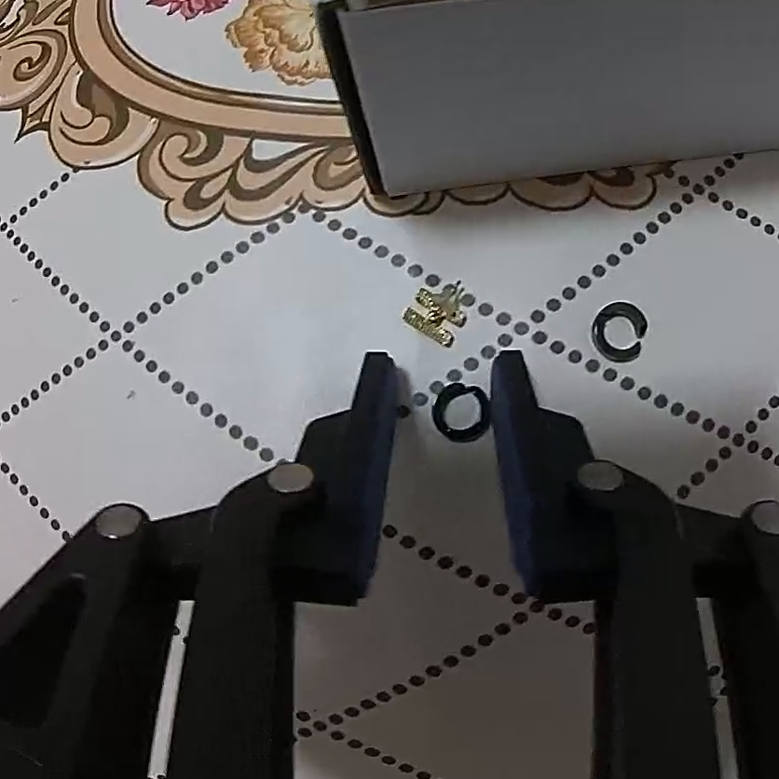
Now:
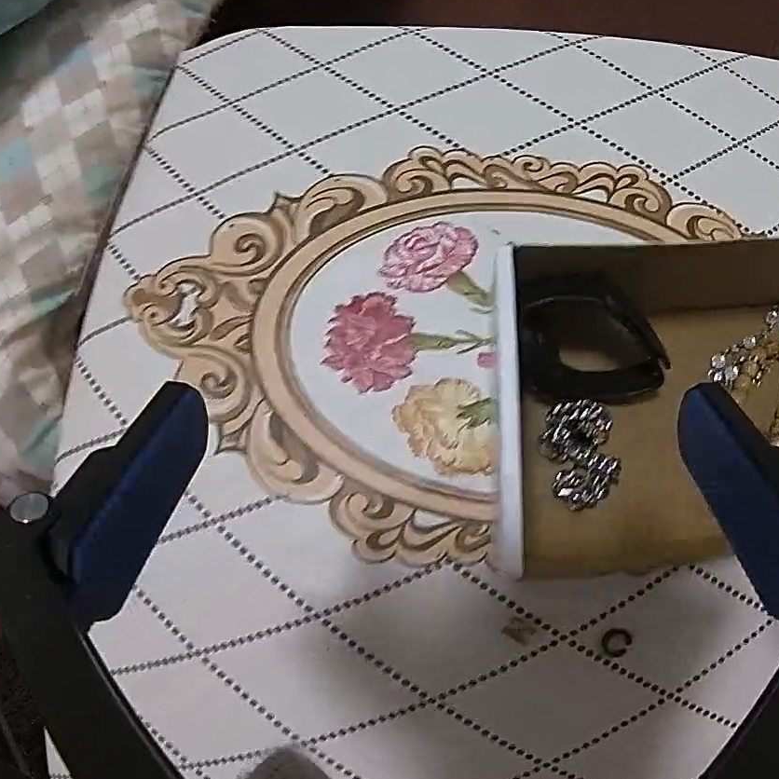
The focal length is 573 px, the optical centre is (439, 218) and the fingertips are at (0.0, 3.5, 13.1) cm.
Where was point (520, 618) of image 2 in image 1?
[433, 294]
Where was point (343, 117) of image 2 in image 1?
out of view
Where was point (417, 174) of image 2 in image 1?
out of view
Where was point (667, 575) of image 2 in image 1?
[677, 209]
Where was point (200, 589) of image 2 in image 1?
out of view
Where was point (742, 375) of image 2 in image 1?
out of view
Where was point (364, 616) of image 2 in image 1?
[180, 320]
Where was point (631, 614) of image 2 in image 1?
[636, 275]
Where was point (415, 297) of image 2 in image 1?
out of view
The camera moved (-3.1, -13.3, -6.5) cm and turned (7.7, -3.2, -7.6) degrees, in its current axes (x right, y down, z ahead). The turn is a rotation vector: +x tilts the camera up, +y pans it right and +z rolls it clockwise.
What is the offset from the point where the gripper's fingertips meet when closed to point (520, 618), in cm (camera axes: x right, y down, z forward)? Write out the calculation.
Same point in image 1: (433, 294)
Lens distortion: too large to triangulate
Estimated depth ≈ 19.8 cm
Right of the camera ≈ 3.4 cm
Down from the camera ≈ 16.9 cm
From the fingertips = (right, down, depth) - fingertips = (3.4, 16.9, 19.8) - (0.0, 3.5, 13.1) = (3.4, 13.4, 6.7) cm
Between the fingers? no
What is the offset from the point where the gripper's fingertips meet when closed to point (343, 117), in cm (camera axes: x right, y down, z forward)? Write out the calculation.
Same point in image 1: out of view, so can't triangulate
Estimated depth ≈ 32.9 cm
Right of the camera ≈ -5.7 cm
Down from the camera ≈ -5.9 cm
From the fingertips = (right, down, depth) - fingertips = (-5.7, -5.9, 32.9) - (0.0, 3.5, 13.1) = (-5.7, -9.4, 19.8) cm
Between the fingers? no
